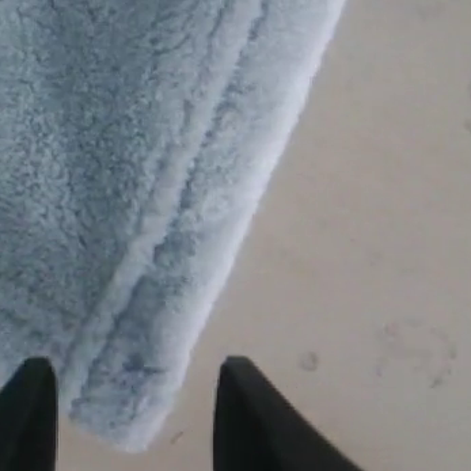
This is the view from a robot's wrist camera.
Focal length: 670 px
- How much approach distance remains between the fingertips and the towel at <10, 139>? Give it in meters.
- Around 0.032 m forward.
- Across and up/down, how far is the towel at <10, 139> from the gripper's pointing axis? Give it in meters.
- Shift 0.026 m left and 0.042 m up.
